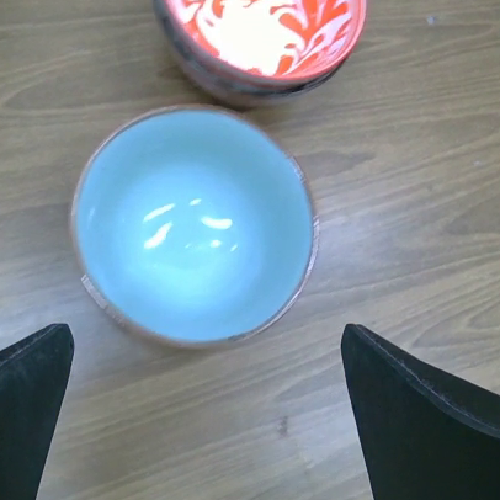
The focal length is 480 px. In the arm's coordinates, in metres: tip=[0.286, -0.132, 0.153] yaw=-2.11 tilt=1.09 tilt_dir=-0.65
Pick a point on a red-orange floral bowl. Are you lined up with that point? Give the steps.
Red-orange floral bowl: at (260, 30)
Where the gripper would land if lowered straight down: (178, 349)
Offset right in the picture ≈ 0.050 m
Offset up in the picture ≈ 0.198 m
Picture right, in the arm's axes = (cos(yaw), sin(yaw)) = (cos(-2.11), sin(-2.11)) = (-0.513, -0.858)
Picture up, in the arm's axes = (-sin(yaw), cos(yaw)) = (0.858, -0.513)
Move = offset right * picture right + offset up * picture up = 0.050 * (-0.513, -0.858) + 0.198 * (0.858, -0.513) = (0.144, -0.144) m
Target = tip + move = (0.286, -0.132) + (0.144, -0.144) = (0.430, -0.276) m
Distance to move = sqrt(0.144^2 + (-0.144)^2) = 0.204 m
Lined up (within 0.02 m)? 0.204 >= 0.02, so no
